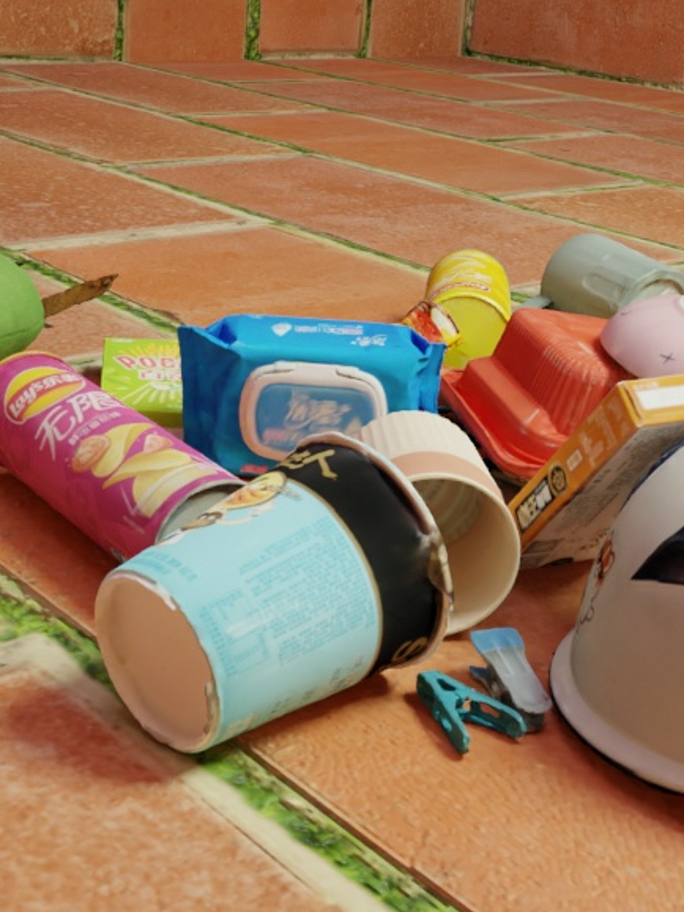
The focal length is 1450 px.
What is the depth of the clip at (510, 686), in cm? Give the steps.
Opposite edges: (484, 629), (534, 732)
Physical size parallel to the image plane ≈ 5.0 cm
Size in the image = sqrt((534 - 484)^2 + (732 - 629)^2) = 114 px
Distance = focal length * physical size / size in the image = 1450 * 5.0 / 114 = 63.6 cm
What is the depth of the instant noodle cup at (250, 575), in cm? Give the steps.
Opposite edges: (103, 661), (433, 520)
Physical size parallel to the image plane ≈ 14.9 cm
Size in the image = sqrt((433 - 103)^2 + (661 - 520)^2) = 359 px
Distance = focal length * physical size / size in the image = 1450 * 14.9 / 359 = 60.2 cm
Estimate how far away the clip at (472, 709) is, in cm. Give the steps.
Opposite edges: (416, 679), (526, 732)
Physical size parallel to the image plane ≈ 5.2 cm
Size in the image = sqrt((526 - 416)^2 + (732 - 679)^2) = 122 px
Distance = focal length * physical size / size in the image = 1450 * 5.2 / 122 = 61.8 cm
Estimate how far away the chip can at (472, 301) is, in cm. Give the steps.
Opposite edges: (460, 249), (460, 368)
Physical size parallel to the image plane ≈ 8.9 cm
Size in the image = 368 - 249 = 119 px
Distance = focal length * physical size / size in the image = 1450 * 8.9 / 119 = 108.4 cm
